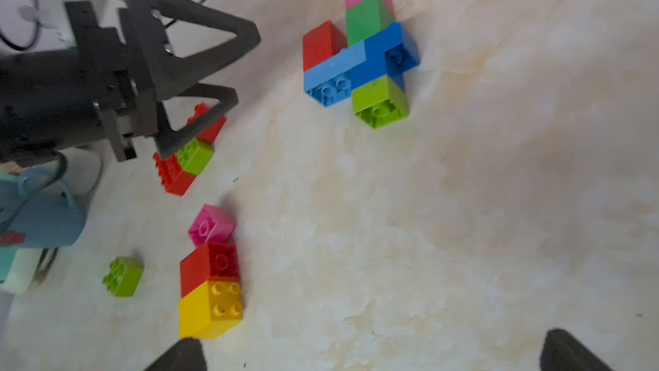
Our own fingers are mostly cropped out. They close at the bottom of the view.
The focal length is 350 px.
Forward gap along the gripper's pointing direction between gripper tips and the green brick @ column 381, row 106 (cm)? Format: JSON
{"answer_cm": 19.4}
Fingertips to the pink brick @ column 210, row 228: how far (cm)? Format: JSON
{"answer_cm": 28.6}
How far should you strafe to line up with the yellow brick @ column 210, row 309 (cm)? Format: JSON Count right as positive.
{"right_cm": -13.3}
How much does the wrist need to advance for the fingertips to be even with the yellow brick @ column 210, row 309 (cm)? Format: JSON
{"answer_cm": 13.9}
